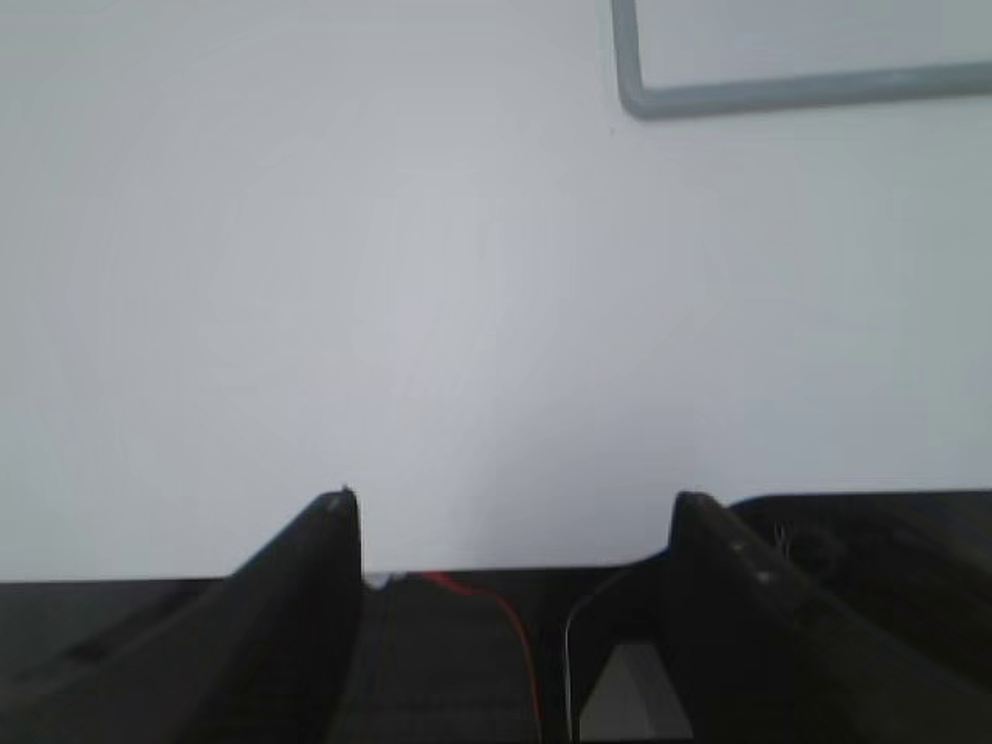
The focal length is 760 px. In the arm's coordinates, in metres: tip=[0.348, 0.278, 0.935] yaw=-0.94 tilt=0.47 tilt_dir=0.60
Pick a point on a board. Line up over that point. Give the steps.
Board: pixel (775, 87)
Where the gripper would land: (500, 486)
Offset right in the image ≈ 0.106 m
Offset up in the image ≈ 0.158 m
Image right, in the arm's axes = (cos(yaw), sin(yaw)) = (cos(-0.94), sin(-0.94)) = (0.590, -0.808)
Image up, in the arm's axes = (-sin(yaw), cos(yaw)) = (0.808, 0.590)
Move = offset right × image right + offset up × image up = 0.106 × (0.590, -0.808) + 0.158 × (0.808, 0.590) = (0.190, 0.008) m
New position = tip + move = (0.348, 0.278) + (0.190, 0.008) = (0.538, 0.286) m
Distance to move = √(0.190² + 0.008²) = 0.190 m
Lined up already (within 0.02 m)? 0.190 ≥ 0.02, so no
